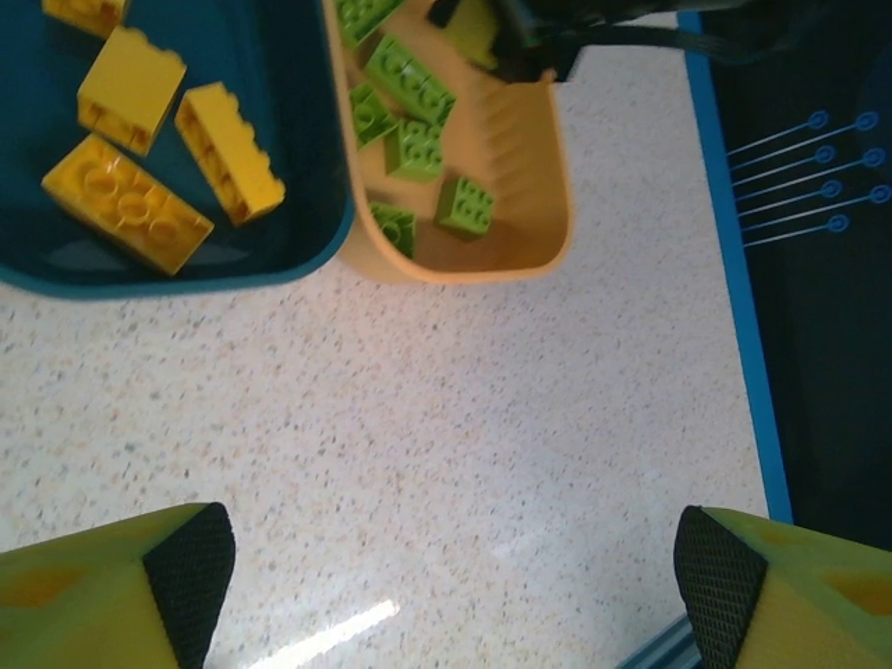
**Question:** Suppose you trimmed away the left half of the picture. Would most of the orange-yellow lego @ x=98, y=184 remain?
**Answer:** no

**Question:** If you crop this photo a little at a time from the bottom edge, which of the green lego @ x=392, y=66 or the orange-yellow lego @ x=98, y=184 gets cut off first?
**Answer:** the orange-yellow lego

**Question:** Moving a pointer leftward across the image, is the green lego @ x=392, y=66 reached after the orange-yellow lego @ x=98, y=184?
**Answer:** no

